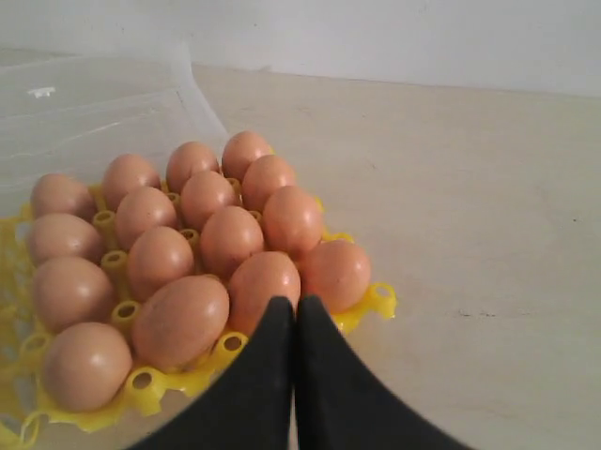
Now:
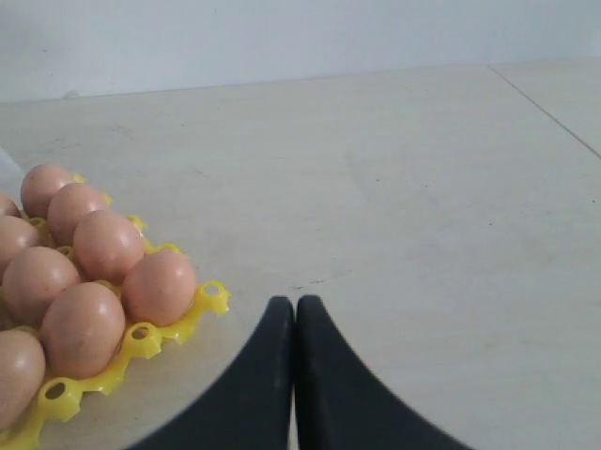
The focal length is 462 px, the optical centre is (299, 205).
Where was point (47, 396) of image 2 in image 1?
[225, 346]
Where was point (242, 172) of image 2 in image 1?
[417, 175]
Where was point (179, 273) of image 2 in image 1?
[358, 266]
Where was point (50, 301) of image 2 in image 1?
[240, 260]
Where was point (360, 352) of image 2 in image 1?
[527, 405]
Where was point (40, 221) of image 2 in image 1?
[235, 182]
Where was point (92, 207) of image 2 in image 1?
[283, 181]
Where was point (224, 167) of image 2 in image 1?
[399, 167]
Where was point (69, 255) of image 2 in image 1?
[258, 221]
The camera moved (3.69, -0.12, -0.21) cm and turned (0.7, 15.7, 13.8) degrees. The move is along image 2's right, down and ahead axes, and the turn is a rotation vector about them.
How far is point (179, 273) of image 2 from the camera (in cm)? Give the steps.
Same point in image 1: (358, 266)
Lens distortion: small
Without the rotation = (358, 266) rotated by (-0.7, -15.7, -13.8) degrees = (245, 271)
Shift in x = 245 − 179 = 66 px
Pixels from centre = 245 − 299 = -54 px
Depth = (focal length × move right − pixels from centre × move ahead) / shift = (462 × 3.69 − (-54) × (-0.21)) / 66 = (1704.78 − 11.34) / 66 = 1693.44 / 66 = 25.7 cm
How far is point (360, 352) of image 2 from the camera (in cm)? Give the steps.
Same point in image 1: (527, 405)
Lens distortion: small
Without the rotation = (527, 405) rotated by (-0.7, -15.7, -13.8) degrees = (423, 351)
Shift in x = 423 − 360 = 63 px
Pixels from centre = 423 − 299 = 124 px
Depth = (focal length × move right − pixels from centre × move ahead) / shift = (462 × 3.69 − 124 × (-0.21)) / 63 = (1704.78 − (-26.04)) / 63 = 1730.82 / 63 = 27.5 cm
